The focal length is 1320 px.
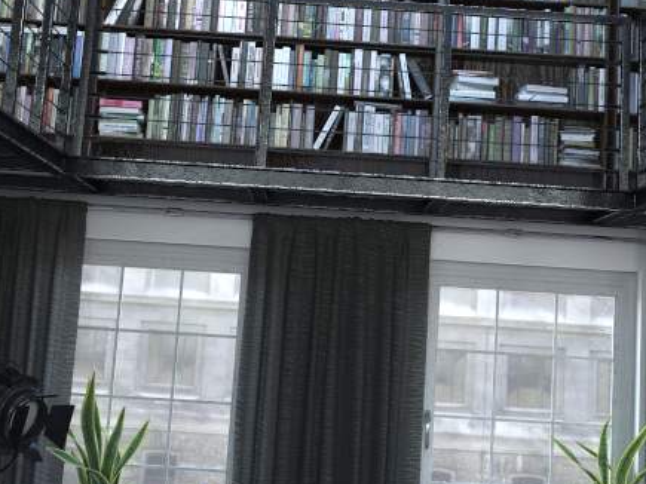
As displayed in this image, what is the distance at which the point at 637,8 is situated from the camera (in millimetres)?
6799

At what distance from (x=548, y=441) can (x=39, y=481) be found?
103 inches

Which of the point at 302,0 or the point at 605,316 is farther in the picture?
the point at 605,316

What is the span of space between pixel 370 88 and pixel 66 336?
2005 millimetres

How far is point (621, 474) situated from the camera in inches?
267

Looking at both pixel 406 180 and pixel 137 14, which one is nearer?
pixel 406 180

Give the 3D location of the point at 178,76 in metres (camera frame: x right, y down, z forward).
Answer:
(-0.75, -0.86, 6.79)

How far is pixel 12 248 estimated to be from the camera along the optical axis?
688 cm

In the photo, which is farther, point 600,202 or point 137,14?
point 137,14

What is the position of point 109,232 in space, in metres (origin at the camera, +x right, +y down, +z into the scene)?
(-1.12, -0.06, 7.00)

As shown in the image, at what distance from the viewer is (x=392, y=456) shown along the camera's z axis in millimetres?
6868

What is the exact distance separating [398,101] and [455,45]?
418 millimetres

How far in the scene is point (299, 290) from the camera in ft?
22.6

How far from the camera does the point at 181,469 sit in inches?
278

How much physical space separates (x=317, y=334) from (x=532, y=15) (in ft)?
6.49

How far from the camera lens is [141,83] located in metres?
6.80

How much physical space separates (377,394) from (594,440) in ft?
3.99

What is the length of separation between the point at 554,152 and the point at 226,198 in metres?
1.73

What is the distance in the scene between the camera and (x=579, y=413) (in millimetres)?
7100

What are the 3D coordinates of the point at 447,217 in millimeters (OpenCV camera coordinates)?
(663, -132, 7015)

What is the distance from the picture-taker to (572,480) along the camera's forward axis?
7.08m
